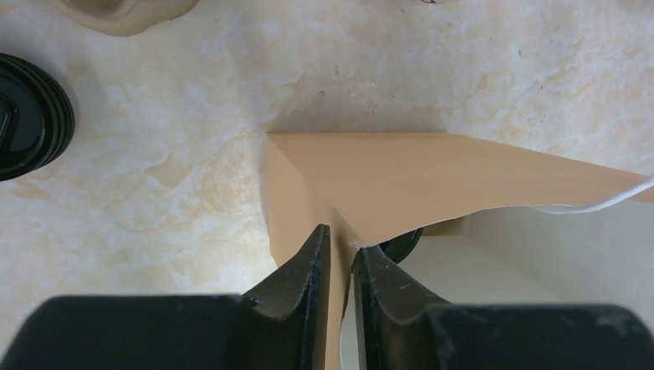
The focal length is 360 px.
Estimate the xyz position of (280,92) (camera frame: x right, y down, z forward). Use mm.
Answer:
(-45, -90, 355)

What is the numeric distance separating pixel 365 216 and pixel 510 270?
241 millimetres

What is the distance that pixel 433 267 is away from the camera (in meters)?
0.334

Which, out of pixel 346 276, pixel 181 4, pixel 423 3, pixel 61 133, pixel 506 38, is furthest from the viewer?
pixel 506 38

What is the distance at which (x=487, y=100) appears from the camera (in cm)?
41.9

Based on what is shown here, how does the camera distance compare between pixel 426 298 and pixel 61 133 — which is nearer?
pixel 426 298

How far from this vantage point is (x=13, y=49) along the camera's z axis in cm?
29.3

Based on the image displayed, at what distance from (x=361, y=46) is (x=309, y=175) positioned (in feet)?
0.685

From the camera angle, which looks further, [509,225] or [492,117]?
[492,117]

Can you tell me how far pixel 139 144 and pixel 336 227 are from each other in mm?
260

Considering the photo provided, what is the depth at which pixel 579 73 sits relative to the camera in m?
0.442

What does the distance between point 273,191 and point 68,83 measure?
0.192 m

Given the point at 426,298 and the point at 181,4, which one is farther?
the point at 181,4

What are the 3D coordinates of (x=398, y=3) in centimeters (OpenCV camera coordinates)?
(7.2, -18.3, 36.1)

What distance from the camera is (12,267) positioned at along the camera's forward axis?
1.100 feet

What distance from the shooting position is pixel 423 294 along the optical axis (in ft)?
0.262

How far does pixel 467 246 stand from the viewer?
37.3 centimetres

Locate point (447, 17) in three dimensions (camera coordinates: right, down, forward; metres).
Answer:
(0.129, -0.179, 0.378)

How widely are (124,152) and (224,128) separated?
0.091 meters

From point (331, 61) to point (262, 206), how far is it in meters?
0.164

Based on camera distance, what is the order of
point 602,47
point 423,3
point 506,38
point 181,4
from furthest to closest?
point 602,47 > point 506,38 > point 423,3 > point 181,4

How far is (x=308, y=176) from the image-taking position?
207mm

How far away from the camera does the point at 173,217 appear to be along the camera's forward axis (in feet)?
1.184
